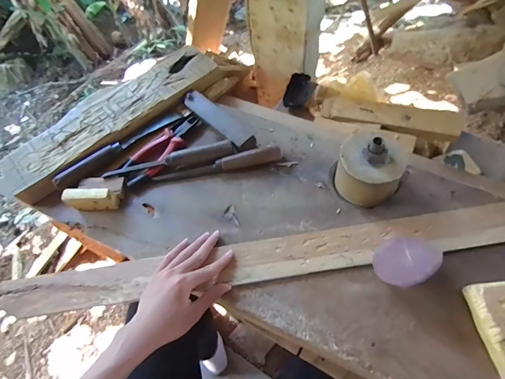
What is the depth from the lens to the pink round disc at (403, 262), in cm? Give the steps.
Opposite edges: (372, 261), (442, 261)
Physical size parallel to the image plane ≈ 9.9 cm
Size in the image = 442 − 372 = 70 px
Focal length ≈ 320 px
Depth = focal length × physical size / size in the image = 320 × 9.9 / 70 = 45.3 cm
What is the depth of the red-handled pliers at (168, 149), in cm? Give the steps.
Opposite edges: (126, 186), (199, 119)
Physical size parallel to the image plane ≈ 19.3 cm
Size in the image = √((199 − 126)² + (186 − 119)²) = 99 px
Depth = focal length × physical size / size in the image = 320 × 19.3 / 99 = 62.4 cm
